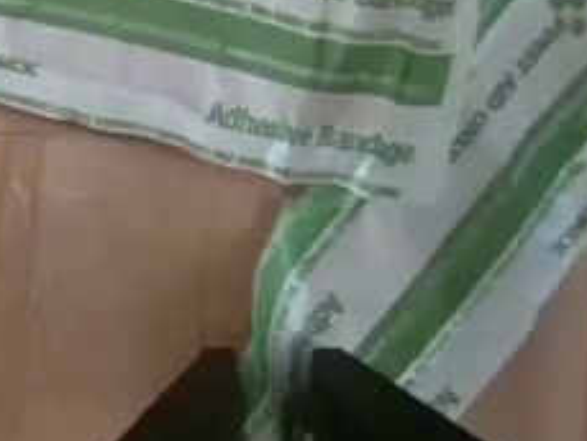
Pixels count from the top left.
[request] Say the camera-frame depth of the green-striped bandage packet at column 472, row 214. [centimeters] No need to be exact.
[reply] 11 cm.
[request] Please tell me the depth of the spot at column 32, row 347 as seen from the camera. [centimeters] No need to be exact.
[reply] 11 cm.
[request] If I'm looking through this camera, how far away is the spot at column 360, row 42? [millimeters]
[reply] 111 mm.
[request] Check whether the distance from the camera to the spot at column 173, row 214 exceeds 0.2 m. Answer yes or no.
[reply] No.
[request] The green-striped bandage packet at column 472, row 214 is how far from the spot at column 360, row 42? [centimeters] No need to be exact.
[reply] 3 cm.
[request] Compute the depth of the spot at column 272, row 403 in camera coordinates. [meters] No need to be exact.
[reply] 0.11 m.
